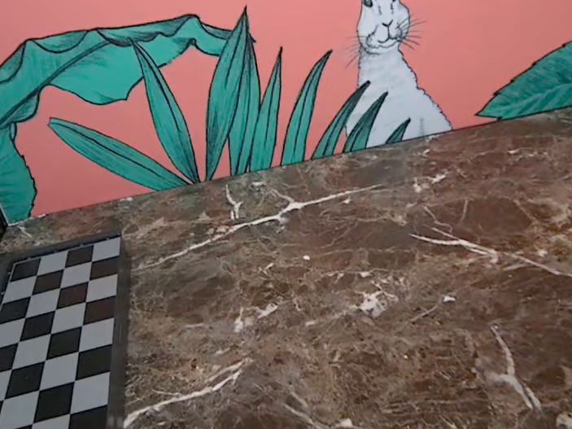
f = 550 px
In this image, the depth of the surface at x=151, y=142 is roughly 687mm.
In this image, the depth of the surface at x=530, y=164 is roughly 622mm.
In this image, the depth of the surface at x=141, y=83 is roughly 645mm.
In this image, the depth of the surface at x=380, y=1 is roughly 643mm.
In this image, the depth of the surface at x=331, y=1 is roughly 633mm.
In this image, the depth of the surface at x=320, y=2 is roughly 631mm.
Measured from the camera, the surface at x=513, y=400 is 410mm away.
